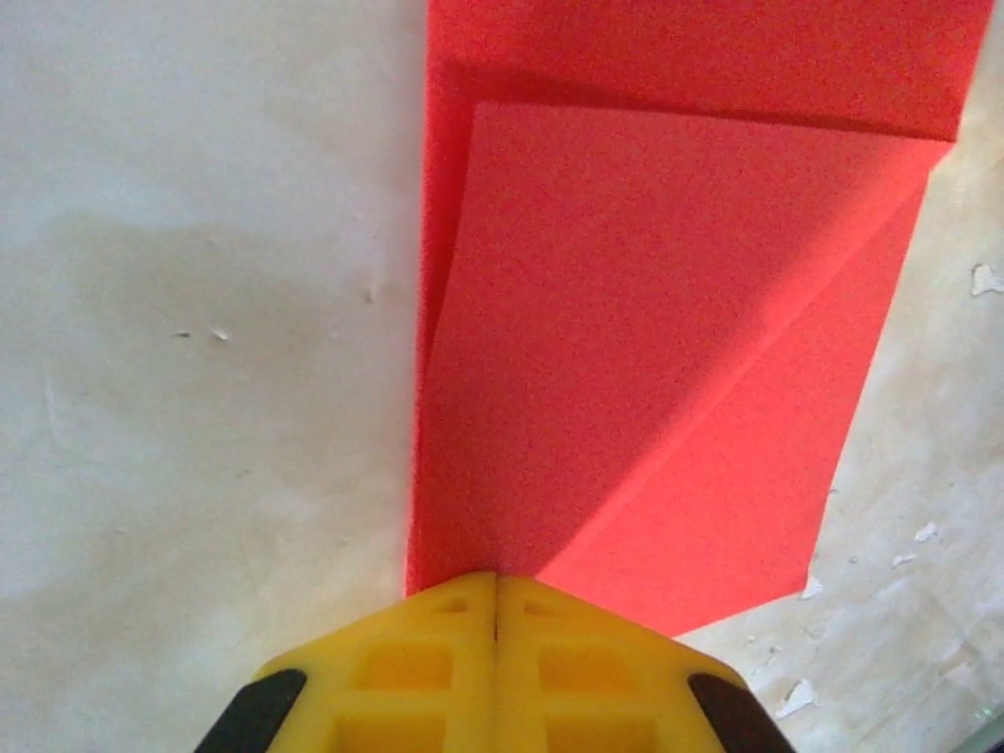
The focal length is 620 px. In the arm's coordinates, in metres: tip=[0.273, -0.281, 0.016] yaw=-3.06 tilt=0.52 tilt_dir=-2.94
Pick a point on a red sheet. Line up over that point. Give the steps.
Red sheet: at (661, 289)
Going straight down, the gripper lands at: (489, 598)
Error right in the picture ≈ 0.028 m
Error up in the picture ≈ 0.046 m
Picture right, in the arm's axes = (cos(yaw), sin(yaw)) = (cos(-3.06), sin(-3.06)) = (-0.997, -0.082)
Picture up, in the arm's axes = (-sin(yaw), cos(yaw)) = (0.082, -0.997)
Move = error right × picture right + error up × picture up = 0.028 × (-0.997, -0.082) + 0.046 × (0.082, -0.997) = (-0.024, -0.048) m
Goal = tip + move = (0.273, -0.281) + (-0.024, -0.048) = (0.249, -0.329) m
Length of the move = √((-0.024)² + (-0.048)²) = 0.054 m
Lined up before moving (within 0.02 m)? 0.054 ≥ 0.02, so no
